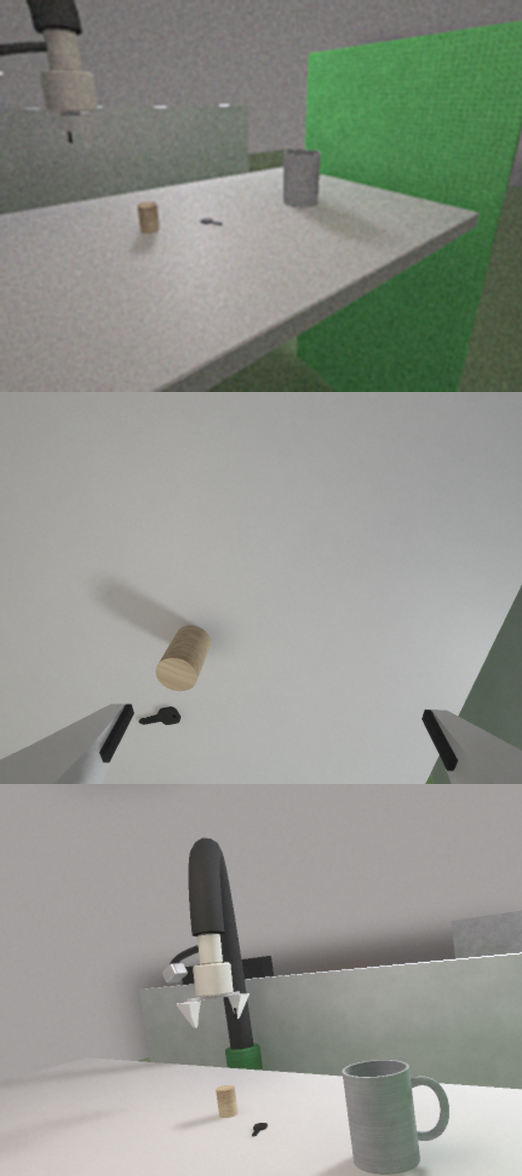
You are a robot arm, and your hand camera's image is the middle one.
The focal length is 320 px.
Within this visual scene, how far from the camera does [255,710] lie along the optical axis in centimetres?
29.9

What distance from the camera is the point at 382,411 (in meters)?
0.19

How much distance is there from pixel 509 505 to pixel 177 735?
33.6 cm

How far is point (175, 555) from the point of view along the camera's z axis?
9.50 inches

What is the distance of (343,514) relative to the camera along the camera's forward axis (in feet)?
0.71

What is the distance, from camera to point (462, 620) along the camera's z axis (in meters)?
0.24

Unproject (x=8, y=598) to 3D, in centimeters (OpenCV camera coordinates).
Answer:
(-20.8, 0.9, 27.1)

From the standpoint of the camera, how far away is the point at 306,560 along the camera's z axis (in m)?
0.23

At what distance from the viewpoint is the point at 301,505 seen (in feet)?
0.71

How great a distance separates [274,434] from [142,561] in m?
0.13

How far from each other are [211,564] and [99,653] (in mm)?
138

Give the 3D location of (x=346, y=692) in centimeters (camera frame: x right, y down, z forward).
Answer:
(7.5, 9.2, 28.1)

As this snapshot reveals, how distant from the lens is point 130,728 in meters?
0.33

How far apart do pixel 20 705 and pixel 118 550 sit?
8.48 inches

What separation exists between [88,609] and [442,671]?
0.30 metres

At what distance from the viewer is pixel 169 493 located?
22.2cm

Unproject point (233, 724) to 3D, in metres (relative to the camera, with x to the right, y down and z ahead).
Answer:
(-0.027, 0.133, 0.310)

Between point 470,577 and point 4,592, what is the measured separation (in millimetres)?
359
